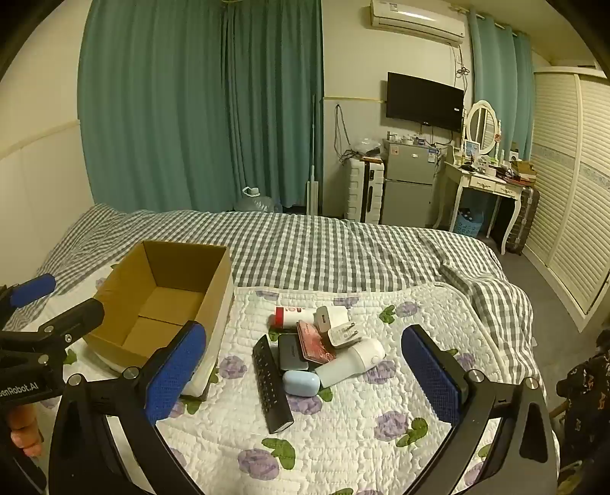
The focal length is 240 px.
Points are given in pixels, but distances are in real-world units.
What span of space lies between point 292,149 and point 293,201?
0.55 m

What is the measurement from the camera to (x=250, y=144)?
2104 millimetres

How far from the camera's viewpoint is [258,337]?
36.2cm

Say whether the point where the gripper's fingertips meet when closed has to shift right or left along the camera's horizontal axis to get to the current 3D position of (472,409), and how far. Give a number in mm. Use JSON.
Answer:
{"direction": "right", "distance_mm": 51}

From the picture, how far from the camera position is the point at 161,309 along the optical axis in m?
0.37

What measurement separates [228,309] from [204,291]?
0.09 metres

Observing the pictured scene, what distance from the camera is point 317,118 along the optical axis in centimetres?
187.9

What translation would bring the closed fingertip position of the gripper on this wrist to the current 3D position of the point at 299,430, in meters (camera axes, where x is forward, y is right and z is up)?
(0.100, -0.007, -0.177)

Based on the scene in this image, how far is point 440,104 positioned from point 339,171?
1.17 meters

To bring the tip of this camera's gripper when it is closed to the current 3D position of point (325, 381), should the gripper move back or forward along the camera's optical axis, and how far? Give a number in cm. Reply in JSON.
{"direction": "forward", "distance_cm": 15.4}

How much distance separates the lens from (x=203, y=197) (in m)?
1.78

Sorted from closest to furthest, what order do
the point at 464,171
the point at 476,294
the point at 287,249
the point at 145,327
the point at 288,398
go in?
the point at 288,398 < the point at 476,294 < the point at 145,327 < the point at 287,249 < the point at 464,171

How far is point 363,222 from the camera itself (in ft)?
6.17

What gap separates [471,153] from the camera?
61.03 inches

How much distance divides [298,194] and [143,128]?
1.62 metres

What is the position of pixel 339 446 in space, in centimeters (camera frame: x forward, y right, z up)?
(20.8, 4.1, -22.6)

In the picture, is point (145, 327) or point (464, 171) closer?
point (145, 327)

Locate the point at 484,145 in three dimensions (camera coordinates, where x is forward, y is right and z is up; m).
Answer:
(1.522, 1.658, 1.016)

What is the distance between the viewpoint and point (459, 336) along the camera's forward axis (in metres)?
0.27

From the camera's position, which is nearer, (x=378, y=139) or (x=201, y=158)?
(x=201, y=158)

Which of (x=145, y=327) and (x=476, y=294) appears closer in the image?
(x=476, y=294)

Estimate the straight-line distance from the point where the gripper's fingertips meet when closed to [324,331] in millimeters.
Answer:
233

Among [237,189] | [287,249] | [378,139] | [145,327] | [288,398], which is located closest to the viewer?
[288,398]

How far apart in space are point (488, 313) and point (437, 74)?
2.22 metres

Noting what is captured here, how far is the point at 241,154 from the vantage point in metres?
2.16

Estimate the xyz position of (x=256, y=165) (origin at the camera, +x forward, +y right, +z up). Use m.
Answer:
(2.210, -0.482, 0.904)

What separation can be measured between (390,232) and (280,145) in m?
1.84
